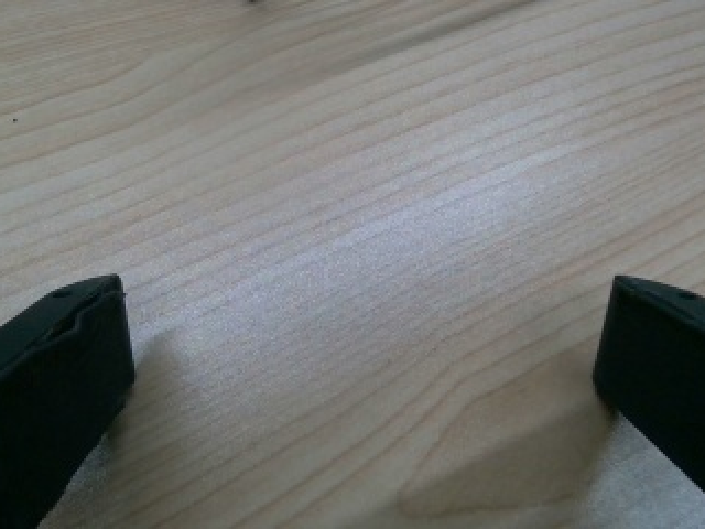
1. Tell me the distance from the camera to pixel (538, 181).
Options: 6.6 cm | 12.3 cm
12.3 cm
2. Find the distance between pixel (45, 150) and the camera.
Options: 19.7 cm | 33.1 cm | 11.7 cm
11.7 cm
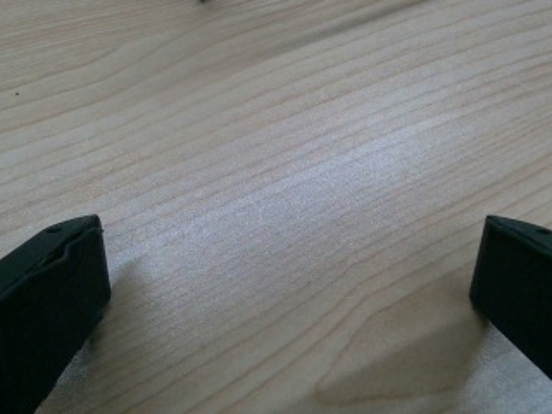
3. Tell me the distance from the camera to pixel (233, 171).
Options: 22.8 cm | 16.1 cm | 11.4 cm | 8.1 cm
11.4 cm
4. Find the distance between pixel (35, 345) and the camera.
Options: 6.0 cm | 12.1 cm
6.0 cm
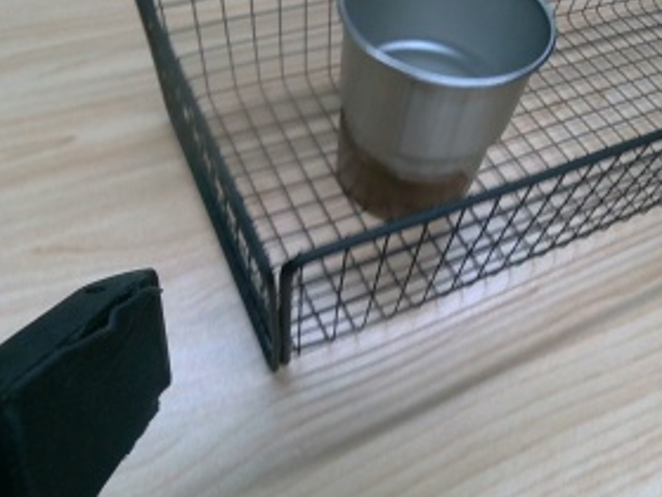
5. Tell me the distance from the camera to pixel (213, 119).
Options: 51.1 cm | 26.2 cm | 13.4 cm
26.2 cm
6. Find the distance between pixel (135, 41) and the camera.
Options: 44.9 cm | 29.0 cm | 69.4 cm | 107.4 cm
29.0 cm
